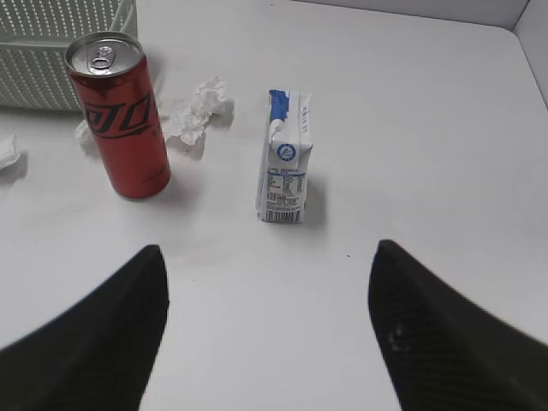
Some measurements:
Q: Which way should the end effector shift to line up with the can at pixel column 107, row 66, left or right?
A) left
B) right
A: A) left
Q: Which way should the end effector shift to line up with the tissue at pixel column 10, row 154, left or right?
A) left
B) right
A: A) left
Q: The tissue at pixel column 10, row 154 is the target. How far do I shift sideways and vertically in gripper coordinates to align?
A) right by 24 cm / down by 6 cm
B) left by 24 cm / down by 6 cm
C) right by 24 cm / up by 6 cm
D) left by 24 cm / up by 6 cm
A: B) left by 24 cm / down by 6 cm
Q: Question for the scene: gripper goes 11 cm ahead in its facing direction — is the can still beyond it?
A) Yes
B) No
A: A) Yes
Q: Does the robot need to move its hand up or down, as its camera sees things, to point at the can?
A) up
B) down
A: A) up
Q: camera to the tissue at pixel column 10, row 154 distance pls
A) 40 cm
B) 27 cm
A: A) 40 cm
